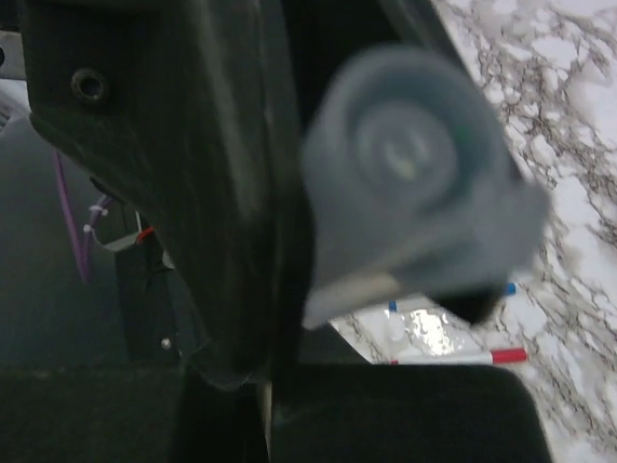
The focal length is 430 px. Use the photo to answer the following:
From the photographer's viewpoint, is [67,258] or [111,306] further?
[67,258]

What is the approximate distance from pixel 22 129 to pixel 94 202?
222 millimetres

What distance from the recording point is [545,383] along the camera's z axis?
381mm

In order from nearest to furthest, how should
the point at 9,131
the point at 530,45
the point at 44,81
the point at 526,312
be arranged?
1. the point at 44,81
2. the point at 526,312
3. the point at 530,45
4. the point at 9,131

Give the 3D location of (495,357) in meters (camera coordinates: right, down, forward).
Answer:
(0.174, 0.117, 0.393)

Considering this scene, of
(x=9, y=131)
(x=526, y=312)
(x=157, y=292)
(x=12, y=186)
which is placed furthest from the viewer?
(x=9, y=131)

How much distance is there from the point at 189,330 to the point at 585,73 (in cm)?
54.6

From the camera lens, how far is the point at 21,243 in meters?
0.566

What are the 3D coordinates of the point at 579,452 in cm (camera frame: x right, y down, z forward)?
(23.0, 18.7, 35.6)

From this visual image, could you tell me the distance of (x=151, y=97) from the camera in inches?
2.44

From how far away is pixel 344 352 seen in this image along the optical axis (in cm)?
8.4

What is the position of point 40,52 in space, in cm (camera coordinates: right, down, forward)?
(-4.6, -3.0, 7.1)

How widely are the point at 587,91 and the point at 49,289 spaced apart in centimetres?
69.1

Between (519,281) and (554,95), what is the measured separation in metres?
0.234

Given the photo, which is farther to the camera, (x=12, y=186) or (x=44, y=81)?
(x=12, y=186)

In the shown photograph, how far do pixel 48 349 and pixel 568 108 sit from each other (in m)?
0.668

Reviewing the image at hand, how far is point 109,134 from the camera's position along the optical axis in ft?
0.236

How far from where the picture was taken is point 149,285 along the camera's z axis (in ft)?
1.639

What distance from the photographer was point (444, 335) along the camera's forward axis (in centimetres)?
41.5

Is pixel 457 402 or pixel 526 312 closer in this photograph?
pixel 457 402

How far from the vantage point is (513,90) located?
1.662ft

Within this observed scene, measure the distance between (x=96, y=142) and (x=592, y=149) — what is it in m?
0.523

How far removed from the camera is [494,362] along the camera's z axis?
15.48 inches
